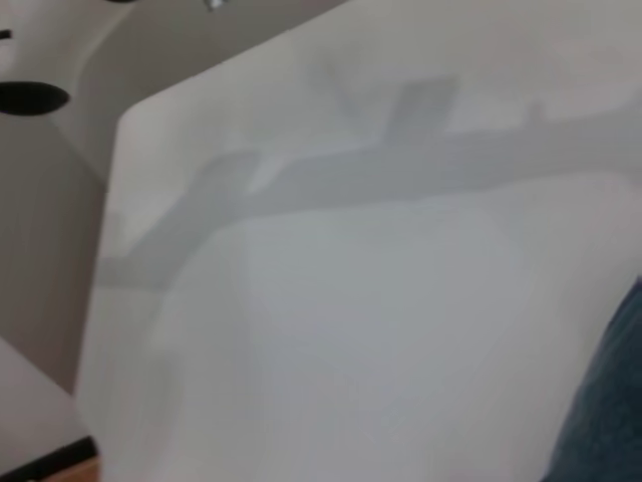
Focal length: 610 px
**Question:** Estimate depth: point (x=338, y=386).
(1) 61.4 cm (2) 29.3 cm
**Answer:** (2) 29.3 cm

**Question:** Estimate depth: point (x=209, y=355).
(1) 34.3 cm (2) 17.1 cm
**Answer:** (1) 34.3 cm

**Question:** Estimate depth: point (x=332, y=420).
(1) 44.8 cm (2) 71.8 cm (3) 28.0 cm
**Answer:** (3) 28.0 cm

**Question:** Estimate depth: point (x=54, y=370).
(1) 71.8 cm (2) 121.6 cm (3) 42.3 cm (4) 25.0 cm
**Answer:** (2) 121.6 cm

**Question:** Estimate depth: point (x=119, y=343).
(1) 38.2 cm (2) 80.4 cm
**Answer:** (1) 38.2 cm

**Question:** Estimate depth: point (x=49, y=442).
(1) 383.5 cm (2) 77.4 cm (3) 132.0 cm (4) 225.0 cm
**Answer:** (3) 132.0 cm

